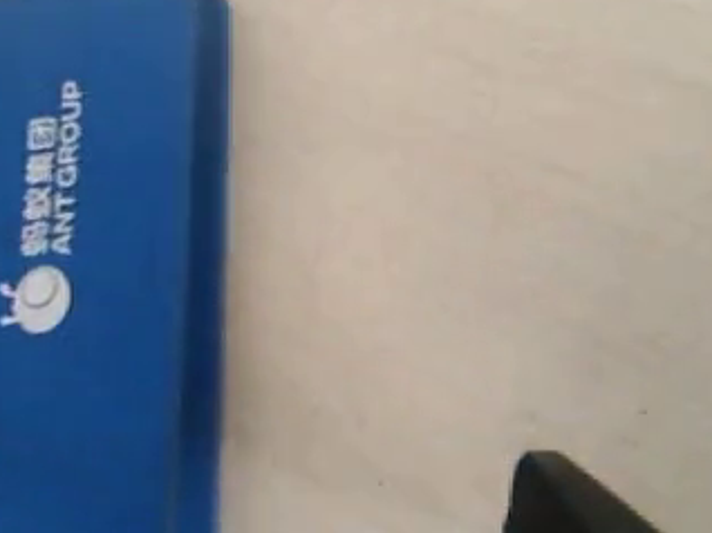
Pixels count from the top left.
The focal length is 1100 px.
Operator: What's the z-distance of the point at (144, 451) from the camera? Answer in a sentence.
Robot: The point at (144, 451) appears at a camera distance of 13.9 cm.
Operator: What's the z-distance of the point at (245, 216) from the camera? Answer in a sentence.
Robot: The point at (245, 216) appears at a camera distance of 16.2 cm.
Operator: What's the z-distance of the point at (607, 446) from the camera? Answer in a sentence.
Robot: The point at (607, 446) appears at a camera distance of 14.1 cm.
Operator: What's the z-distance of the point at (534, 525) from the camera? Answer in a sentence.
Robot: The point at (534, 525) appears at a camera distance of 10.9 cm.
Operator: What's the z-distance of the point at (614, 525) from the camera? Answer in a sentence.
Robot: The point at (614, 525) appears at a camera distance of 10.2 cm.
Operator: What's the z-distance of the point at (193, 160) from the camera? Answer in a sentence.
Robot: The point at (193, 160) appears at a camera distance of 14.7 cm.
